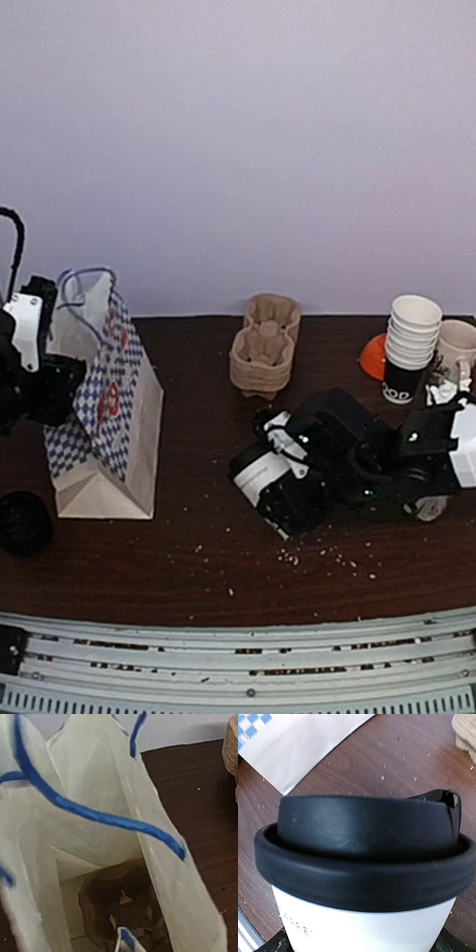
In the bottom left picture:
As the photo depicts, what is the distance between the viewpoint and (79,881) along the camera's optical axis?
0.419 m

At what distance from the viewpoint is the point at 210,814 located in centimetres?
50.0

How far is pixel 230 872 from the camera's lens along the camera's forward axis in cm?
42.8

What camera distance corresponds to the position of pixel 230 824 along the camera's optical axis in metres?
0.483

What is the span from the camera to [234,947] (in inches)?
14.15

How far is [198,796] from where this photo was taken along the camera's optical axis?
1.741 feet

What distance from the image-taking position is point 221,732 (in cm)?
64.0

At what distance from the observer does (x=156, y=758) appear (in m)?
0.608

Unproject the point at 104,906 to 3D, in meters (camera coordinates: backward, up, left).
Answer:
(-0.394, -0.092, 0.019)

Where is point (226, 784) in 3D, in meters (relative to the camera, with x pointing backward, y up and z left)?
(-0.542, 0.088, -0.189)

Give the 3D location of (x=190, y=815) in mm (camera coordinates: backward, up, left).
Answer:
(-505, 28, -116)

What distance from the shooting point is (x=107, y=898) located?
39.9 centimetres
